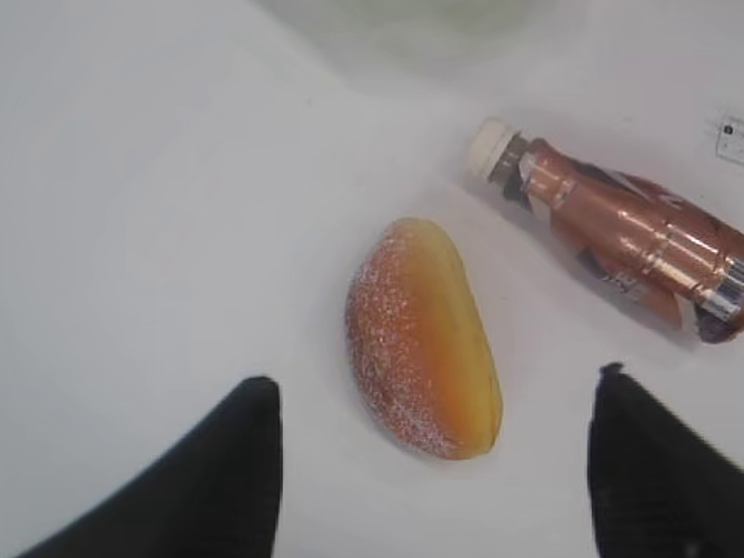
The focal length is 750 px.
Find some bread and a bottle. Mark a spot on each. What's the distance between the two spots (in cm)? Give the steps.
Bread: at (418, 348), depth ≈ 32.6 cm
Bottle: at (644, 240), depth ≈ 37.1 cm
Offset in the image plane ≈ 11.9 cm
Depth offset = 37.1 - 32.6 = 4.5 cm
Distance = √(offset in the image plane² + depth offset²) = √(11.9² + 4.5²) = 12.7 cm
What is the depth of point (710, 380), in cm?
40.5
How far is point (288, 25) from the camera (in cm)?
44.3
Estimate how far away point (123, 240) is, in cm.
38.8
